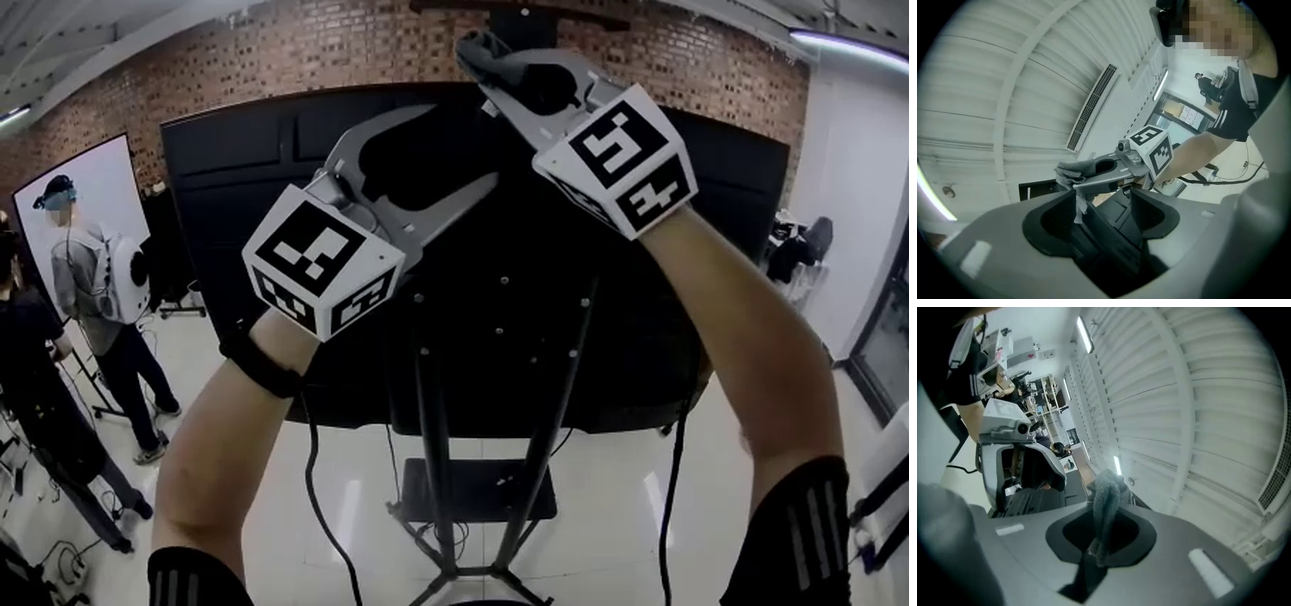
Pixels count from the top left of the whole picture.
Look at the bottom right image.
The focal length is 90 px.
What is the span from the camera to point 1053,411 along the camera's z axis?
13.122 feet

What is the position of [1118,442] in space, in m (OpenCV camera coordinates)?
(0.383, -0.385, 2.375)

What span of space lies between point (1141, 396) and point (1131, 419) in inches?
18.99

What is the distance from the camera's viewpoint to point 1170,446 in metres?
1.087

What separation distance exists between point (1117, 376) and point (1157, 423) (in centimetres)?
123.6

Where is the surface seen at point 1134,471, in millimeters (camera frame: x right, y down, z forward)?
(771, 400, 2154)

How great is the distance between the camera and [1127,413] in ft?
5.343

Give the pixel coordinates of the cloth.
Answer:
(1105, 508)

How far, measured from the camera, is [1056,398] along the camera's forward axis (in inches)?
156.24

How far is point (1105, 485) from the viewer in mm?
88

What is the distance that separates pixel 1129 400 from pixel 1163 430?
0.816 m

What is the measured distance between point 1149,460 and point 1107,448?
1.804m

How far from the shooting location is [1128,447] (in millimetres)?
2050

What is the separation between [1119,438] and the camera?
2235mm

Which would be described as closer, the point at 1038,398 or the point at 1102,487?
the point at 1102,487

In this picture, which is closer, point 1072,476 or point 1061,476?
point 1061,476

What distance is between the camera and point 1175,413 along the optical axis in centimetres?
85.0

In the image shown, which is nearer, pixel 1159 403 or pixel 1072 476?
pixel 1072 476
